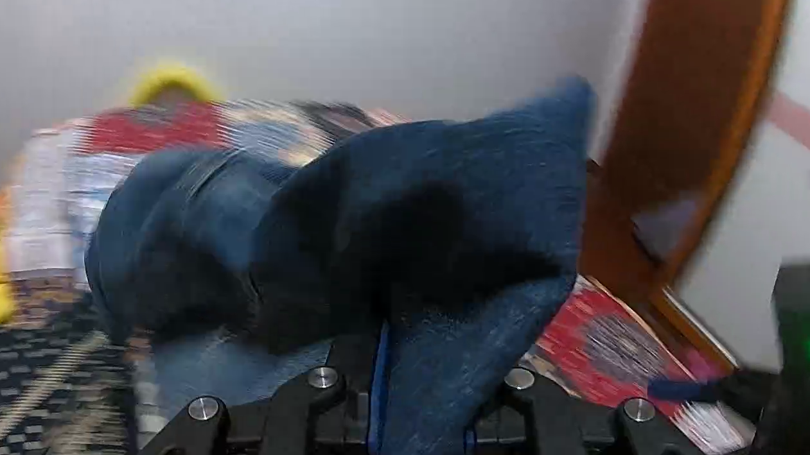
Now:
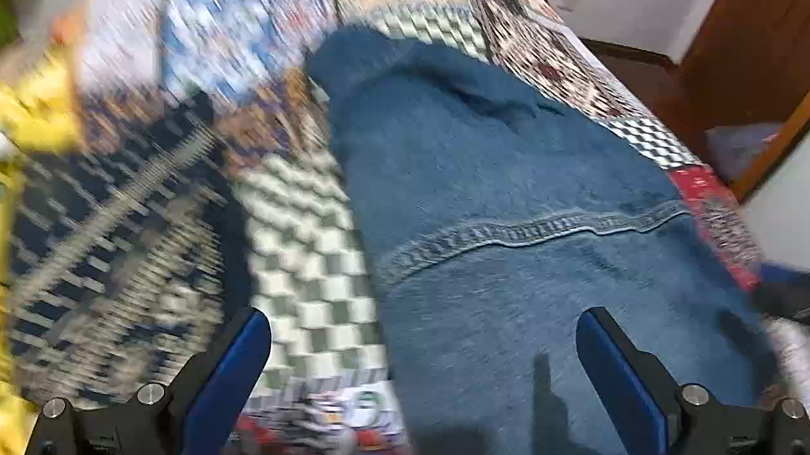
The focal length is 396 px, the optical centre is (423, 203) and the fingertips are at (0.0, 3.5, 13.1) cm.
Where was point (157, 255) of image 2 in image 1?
[77, 427]
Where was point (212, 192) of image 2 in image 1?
[116, 377]
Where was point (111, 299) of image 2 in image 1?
out of view
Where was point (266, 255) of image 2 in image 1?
[151, 433]
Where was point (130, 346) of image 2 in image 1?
out of view
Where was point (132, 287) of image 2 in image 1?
[59, 451]
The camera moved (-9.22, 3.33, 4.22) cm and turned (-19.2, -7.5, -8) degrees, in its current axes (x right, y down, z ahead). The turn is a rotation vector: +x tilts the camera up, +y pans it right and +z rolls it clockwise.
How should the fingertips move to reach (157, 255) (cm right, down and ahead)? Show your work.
Same point in image 1: (77, 427)
Lens distortion: too large to triangulate
Depth ~ 23.0 cm
Right of the camera ~ -18.6 cm
Down from the camera ~ 3.7 cm
From the fingertips = (right, down, depth) - fingertips = (-18.6, 3.7, 23.0) - (0.0, 3.5, 13.1) = (-18.6, 0.2, 9.9) cm
Between the fingers? no
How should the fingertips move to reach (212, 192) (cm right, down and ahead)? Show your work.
Same point in image 1: (116, 377)
Lens distortion: too large to triangulate
Depth ~ 28.7 cm
Right of the camera ~ -17.0 cm
Down from the camera ~ -0.9 cm
From the fingertips = (right, down, depth) - fingertips = (-17.0, -0.9, 28.7) - (0.0, 3.5, 13.1) = (-17.0, -4.4, 15.6) cm
Between the fingers? no
